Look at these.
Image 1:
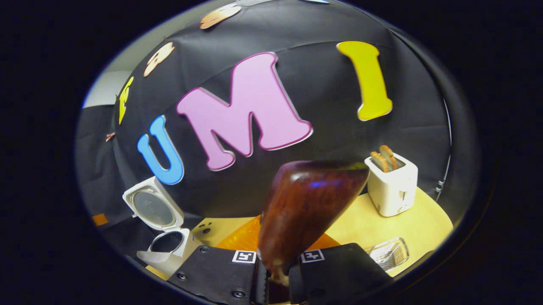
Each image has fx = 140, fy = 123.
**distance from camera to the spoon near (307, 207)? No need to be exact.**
Approximately 42 millimetres.

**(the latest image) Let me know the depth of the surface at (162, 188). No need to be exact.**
327 millimetres.

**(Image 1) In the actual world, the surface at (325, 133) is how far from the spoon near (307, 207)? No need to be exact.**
About 357 millimetres.

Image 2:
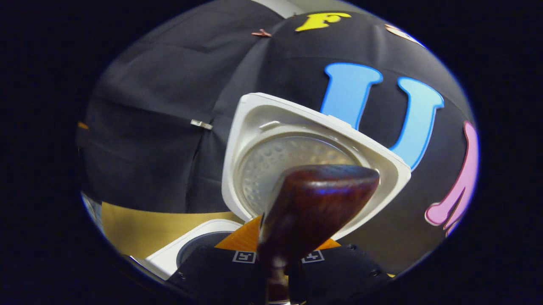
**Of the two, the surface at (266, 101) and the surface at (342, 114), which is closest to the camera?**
That's the surface at (266, 101).

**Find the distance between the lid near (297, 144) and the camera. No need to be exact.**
I'd estimate 145 millimetres.

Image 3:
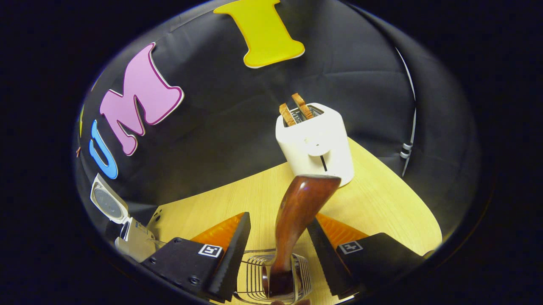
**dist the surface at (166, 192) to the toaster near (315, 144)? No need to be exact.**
~646 millimetres

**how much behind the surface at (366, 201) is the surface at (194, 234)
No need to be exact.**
Roughly 106 millimetres.

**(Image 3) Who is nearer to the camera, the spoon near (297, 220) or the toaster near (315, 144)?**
the spoon

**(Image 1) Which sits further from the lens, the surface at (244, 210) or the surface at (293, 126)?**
The surface at (244, 210) is further away.

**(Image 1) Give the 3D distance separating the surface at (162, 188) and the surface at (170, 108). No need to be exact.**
About 310 millimetres.

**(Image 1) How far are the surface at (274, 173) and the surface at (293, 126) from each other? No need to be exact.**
About 180 millimetres, straight-line.

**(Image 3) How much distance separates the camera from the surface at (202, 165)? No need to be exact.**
The camera is 406 millimetres from the surface at (202, 165).

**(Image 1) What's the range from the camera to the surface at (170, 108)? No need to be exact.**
I'd estimate 347 millimetres.

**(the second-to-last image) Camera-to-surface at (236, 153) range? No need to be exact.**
Close to 173 millimetres.

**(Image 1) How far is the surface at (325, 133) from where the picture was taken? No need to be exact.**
Roughly 357 millimetres from the viewpoint.

